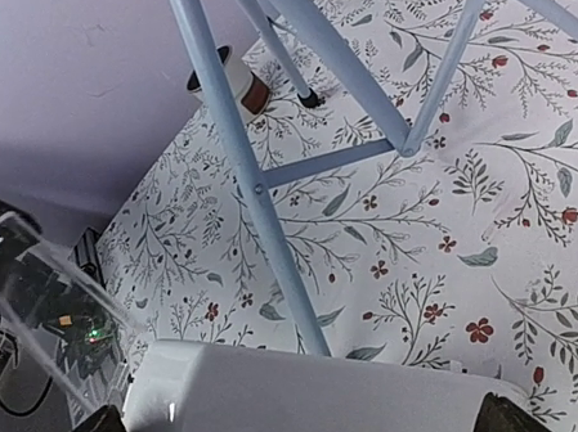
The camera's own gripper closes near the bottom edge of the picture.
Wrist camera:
From the fingertips, the nearer of the tripod legs located at (273, 179) and the white metronome located at (312, 422) is the white metronome.
